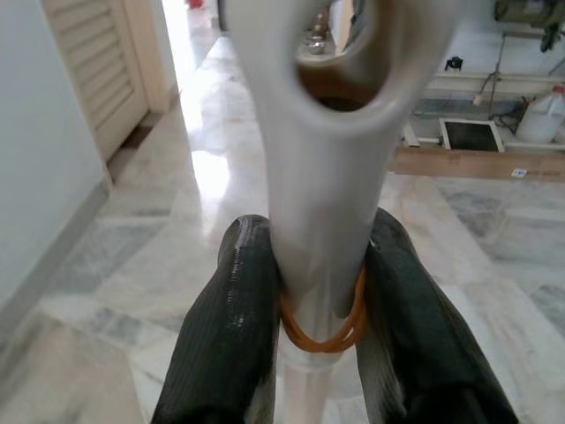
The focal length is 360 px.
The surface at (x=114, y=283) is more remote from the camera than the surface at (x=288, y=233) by 93 cm.
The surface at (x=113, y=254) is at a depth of 108 cm.
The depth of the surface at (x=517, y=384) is 81 cm.
